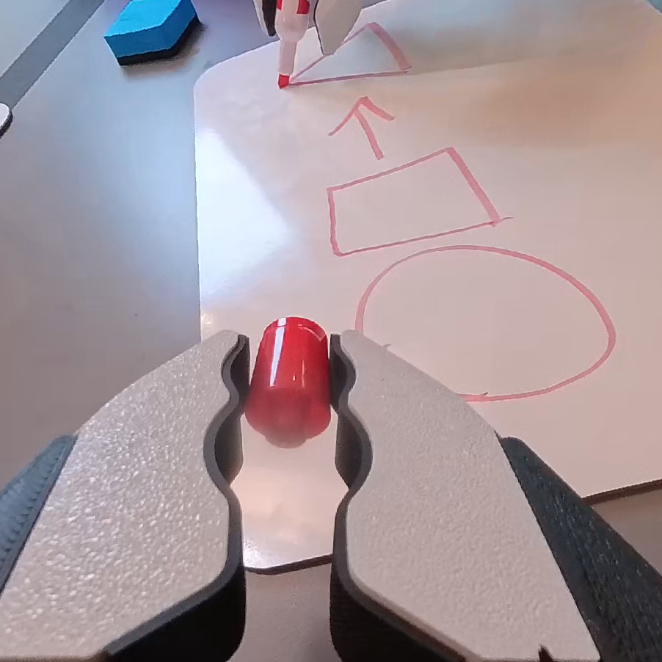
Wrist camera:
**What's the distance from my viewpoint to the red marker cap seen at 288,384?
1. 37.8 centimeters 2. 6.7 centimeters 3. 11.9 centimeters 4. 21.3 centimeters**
3. 11.9 centimeters

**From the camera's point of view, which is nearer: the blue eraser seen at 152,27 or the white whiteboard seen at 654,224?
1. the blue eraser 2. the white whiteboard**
2. the white whiteboard

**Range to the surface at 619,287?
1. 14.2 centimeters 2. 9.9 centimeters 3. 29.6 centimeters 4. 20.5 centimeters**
4. 20.5 centimeters

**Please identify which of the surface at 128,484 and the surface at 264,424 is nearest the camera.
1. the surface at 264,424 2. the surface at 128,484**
2. the surface at 128,484

